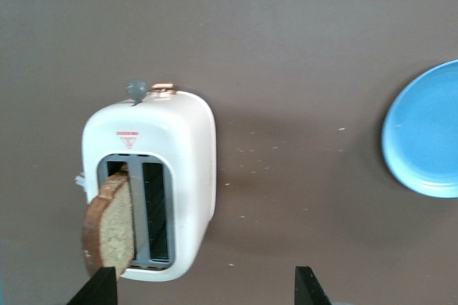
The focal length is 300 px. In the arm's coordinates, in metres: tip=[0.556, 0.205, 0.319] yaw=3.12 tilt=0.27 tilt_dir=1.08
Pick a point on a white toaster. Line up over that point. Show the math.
White toaster: pixel (163, 136)
Going straight down, the gripper lands at: (245, 129)
Gap right in the picture: about -0.076 m
Gap up in the picture: about 0.031 m, after correcting for the viewing angle (in raw pixels, the point is below the landing spot)
Picture right, in the arm's axes = (cos(yaw), sin(yaw)) = (cos(3.12), sin(3.12)) = (-1.000, 0.022)
Picture up, in the arm's axes = (-sin(yaw), cos(yaw)) = (-0.022, -1.000)
Move = gap right * picture right + gap up * picture up = -0.076 * (-1.000, 0.022) + 0.031 * (-0.022, -1.000) = (0.075, -0.033) m
New position = tip + move = (0.556, 0.205) + (0.075, -0.033) = (0.631, 0.172) m
Length of the move = sqrt(0.075^2 + (-0.033)^2) = 0.082 m
Lined up to begin with (within 0.02 m)? 0.082 >= 0.02, so no
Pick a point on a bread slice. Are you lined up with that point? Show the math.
Bread slice: pixel (108, 229)
Going straight down, the gripper lands at: (245, 129)
Gap right in the picture: about -0.124 m
Gap up in the picture: about -0.052 m
Picture right, in the arm's axes = (cos(yaw), sin(yaw)) = (cos(3.12), sin(3.12)) = (-1.000, 0.022)
Picture up, in the arm's axes = (-sin(yaw), cos(yaw)) = (-0.022, -1.000)
Move = gap right * picture right + gap up * picture up = -0.124 * (-1.000, 0.022) + (-0.052) * (-0.022, -1.000) = (0.125, 0.049) m
New position = tip + move = (0.556, 0.205) + (0.125, 0.049) = (0.681, 0.254) m
Length of the move = sqrt(0.125^2 + 0.049^2) = 0.134 m
Lined up (within 0.02 m)? 0.134 >= 0.02, so no
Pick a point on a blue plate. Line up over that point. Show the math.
Blue plate: pixel (428, 122)
Going straight down, the gripper lands at: (245, 129)
Gap right in the picture: about 0.267 m
Gap up in the picture: about 0.015 m
Picture right, in the arm's axes = (cos(yaw), sin(yaw)) = (cos(3.12), sin(3.12)) = (-1.000, 0.022)
Picture up, in the arm's axes = (-sin(yaw), cos(yaw)) = (-0.022, -1.000)
Move = gap right * picture right + gap up * picture up = 0.267 * (-1.000, 0.022) + 0.015 * (-0.022, -1.000) = (-0.267, -0.009) m
New position = tip + move = (0.556, 0.205) + (-0.267, -0.009) = (0.289, 0.196) m
Length of the move = sqrt((-0.267)^2 + (-0.009)^2) = 0.267 m
Lined up to begin with (within 0.02 m)? 0.267 >= 0.02, so no
